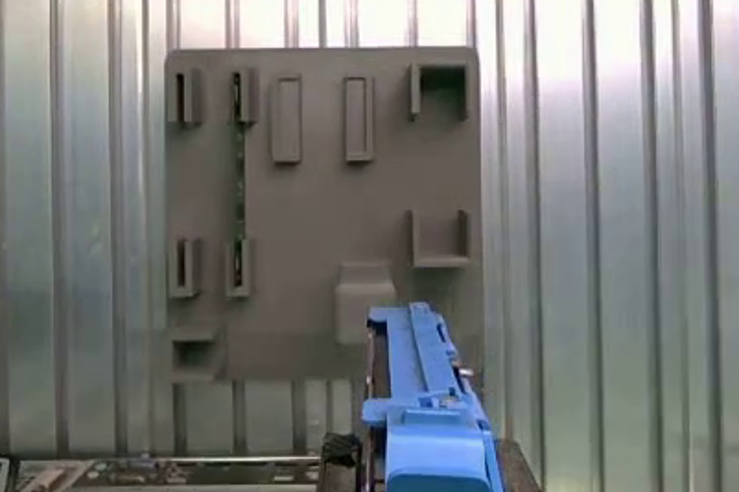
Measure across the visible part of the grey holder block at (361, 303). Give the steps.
True size ≈ 2.8 cm
Opposite edges: (334, 303), (395, 303)
Size in the image = 395 − 334 = 61 px
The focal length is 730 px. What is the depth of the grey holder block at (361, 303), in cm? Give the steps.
Depth = focal length × true size / size in the image = 730 × 2.8 / 61 = 33.5 cm
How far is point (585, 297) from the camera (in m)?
0.49
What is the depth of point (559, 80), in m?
0.49
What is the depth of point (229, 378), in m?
0.48
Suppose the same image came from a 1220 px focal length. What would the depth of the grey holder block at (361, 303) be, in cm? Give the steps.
Depth = focal length × true size / size in the image = 1220 × 2.8 / 61 = 56.0 cm
